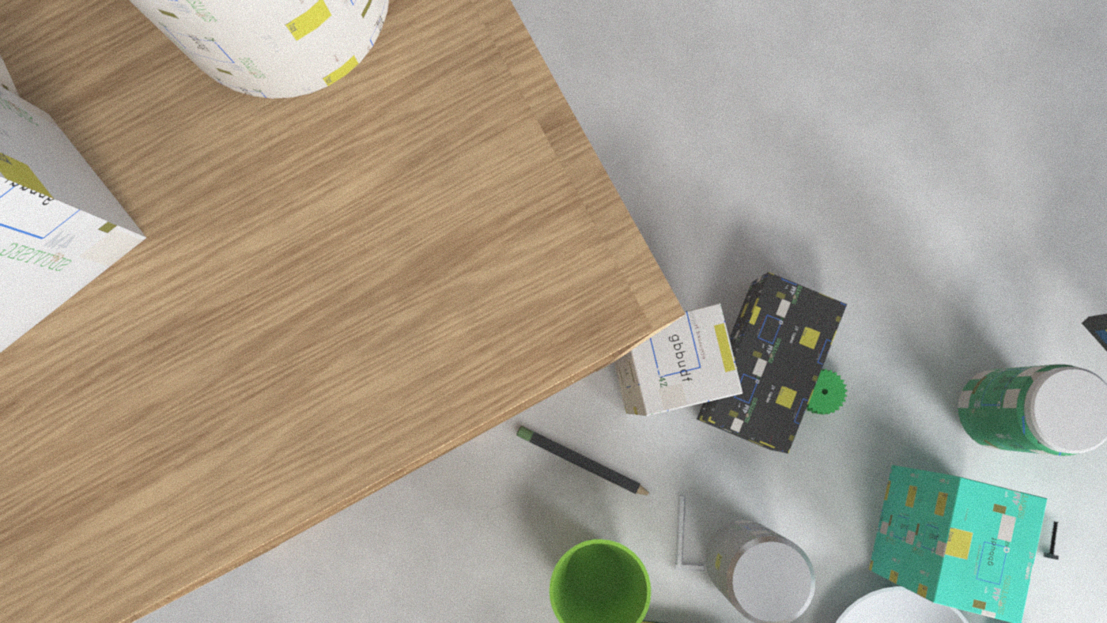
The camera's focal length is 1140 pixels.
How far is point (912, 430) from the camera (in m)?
0.968
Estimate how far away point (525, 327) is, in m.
0.435
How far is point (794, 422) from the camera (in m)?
0.892
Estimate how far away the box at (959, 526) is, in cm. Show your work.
Physical span ~ 9.0 cm
Edges: (943, 604), (970, 479)
Span in the image = sqrt((970 - 943)**2 + (604 - 479)**2) = 128 px
Depth = focal length * physical span / span in the image = 1140 * 9.0 / 128 = 80.2 cm
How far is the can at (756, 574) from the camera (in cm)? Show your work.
Physical span ~ 6.3 cm
Edges: (730, 601), (790, 541)
Span in the image = sqrt((790 - 730)**2 + (601 - 541)**2) = 85 px
Depth = focal length * physical span / span in the image = 1140 * 6.3 / 85 = 84.5 cm
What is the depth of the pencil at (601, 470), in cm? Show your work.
Physical span ~ 12.4 cm
Edges: (518, 430), (651, 495)
Span in the image = sqrt((651 - 518)**2 + (495 - 430)**2) = 148 px
Depth = focal length * physical span / span in the image = 1140 * 12.4 / 148 = 95.5 cm
